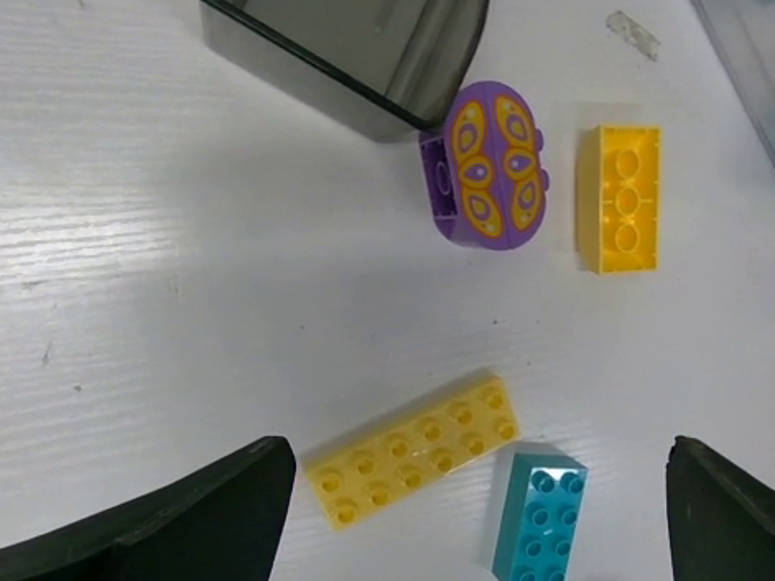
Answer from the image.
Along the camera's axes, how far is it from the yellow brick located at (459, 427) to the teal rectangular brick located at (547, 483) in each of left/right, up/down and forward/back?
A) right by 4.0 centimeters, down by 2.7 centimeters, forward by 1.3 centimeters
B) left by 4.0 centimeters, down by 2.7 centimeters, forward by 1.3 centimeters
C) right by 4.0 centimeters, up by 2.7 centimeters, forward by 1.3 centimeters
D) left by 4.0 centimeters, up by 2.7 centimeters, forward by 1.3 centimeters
A
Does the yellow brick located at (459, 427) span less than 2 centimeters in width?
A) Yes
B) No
B
